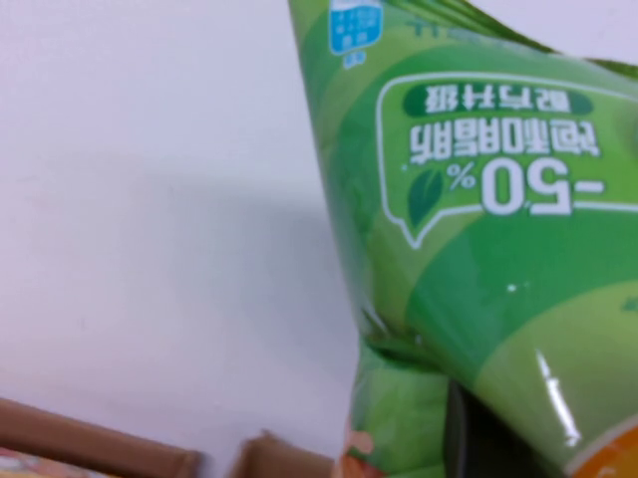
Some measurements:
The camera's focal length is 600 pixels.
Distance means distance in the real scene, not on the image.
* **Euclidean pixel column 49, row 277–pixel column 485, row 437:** 26.9 cm
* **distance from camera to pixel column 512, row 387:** 8.7 cm
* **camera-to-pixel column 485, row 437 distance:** 8.9 cm
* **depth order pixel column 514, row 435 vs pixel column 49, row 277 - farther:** Pixel column 49, row 277
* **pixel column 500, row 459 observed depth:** 8.4 cm
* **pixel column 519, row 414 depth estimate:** 8.7 cm
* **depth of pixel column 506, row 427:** 9.0 cm
